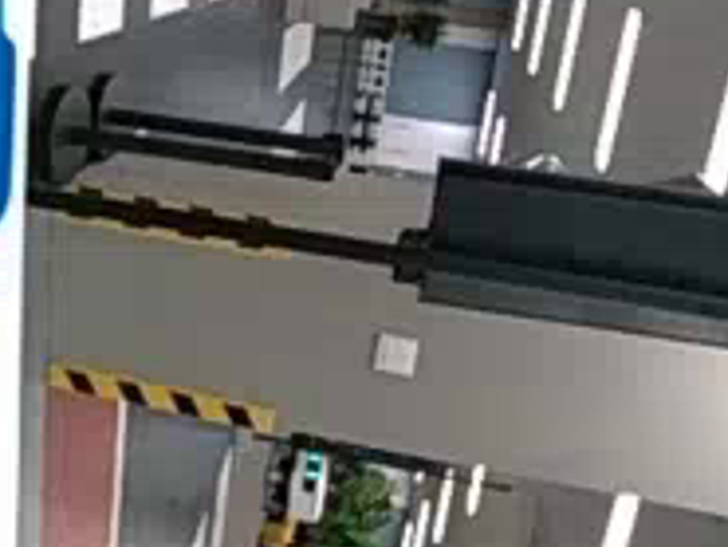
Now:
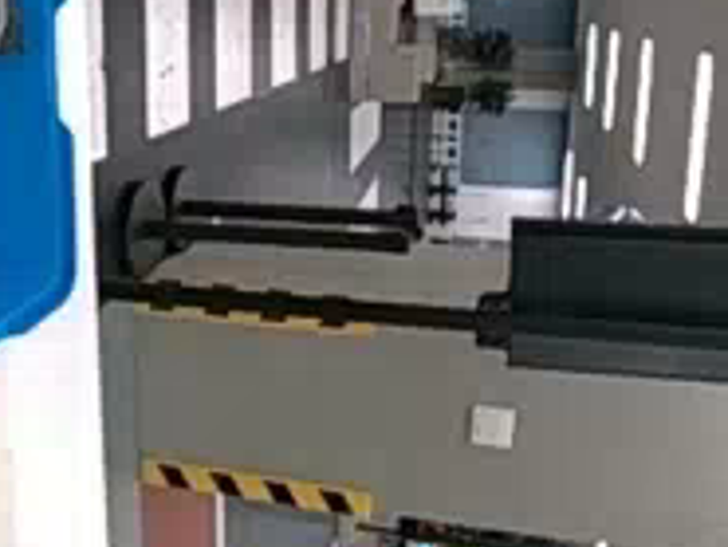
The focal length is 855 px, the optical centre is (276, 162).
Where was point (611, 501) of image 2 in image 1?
[499, 433]
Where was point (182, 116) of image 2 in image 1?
[115, 22]
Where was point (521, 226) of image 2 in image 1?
[447, 167]
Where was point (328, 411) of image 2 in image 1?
[239, 329]
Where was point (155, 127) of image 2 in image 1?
[86, 32]
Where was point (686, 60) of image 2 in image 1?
[615, 14]
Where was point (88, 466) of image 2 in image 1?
[4, 384]
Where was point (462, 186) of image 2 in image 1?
[385, 116]
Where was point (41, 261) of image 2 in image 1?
out of view
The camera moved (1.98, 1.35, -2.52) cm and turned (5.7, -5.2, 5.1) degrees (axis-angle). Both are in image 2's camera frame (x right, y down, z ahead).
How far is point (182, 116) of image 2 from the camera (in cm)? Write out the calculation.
In image 1: (115, 22)
Lens distortion: small
Corrected for the turn = (115, 22) rotated by (-5.7, 5.2, -5.1) degrees = (188, 120)
Disparity in x = 188 − 182 = 6 px, too small to triangulate
Estimated depth ≈ 318.1 cm
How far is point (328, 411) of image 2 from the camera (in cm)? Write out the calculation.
In image 1: (239, 329)
Lens distortion: small
Corrected for the turn = (239, 329) rotated by (-5.7, 5.2, -5.1) degrees = (336, 419)
Disparity in x = 336 − 328 = 8 px, too small to triangulate
Estimated depth ≈ 272.3 cm
